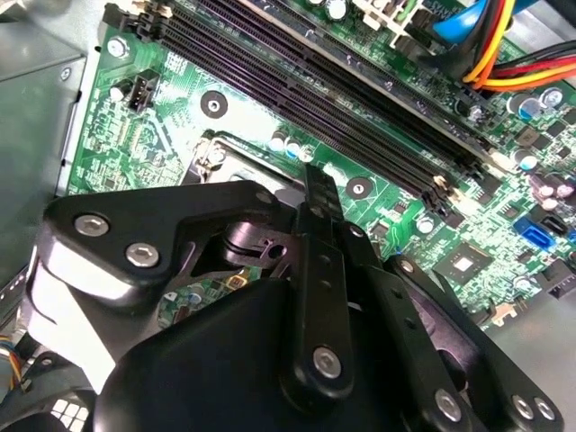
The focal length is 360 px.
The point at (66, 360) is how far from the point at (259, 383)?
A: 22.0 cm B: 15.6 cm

B

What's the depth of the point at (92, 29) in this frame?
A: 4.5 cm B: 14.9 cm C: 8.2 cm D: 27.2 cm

B

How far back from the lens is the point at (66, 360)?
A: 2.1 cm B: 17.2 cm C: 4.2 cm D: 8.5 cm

B

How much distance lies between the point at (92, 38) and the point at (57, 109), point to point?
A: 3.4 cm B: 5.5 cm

A

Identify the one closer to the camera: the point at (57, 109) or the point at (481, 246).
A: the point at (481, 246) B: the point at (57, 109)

B

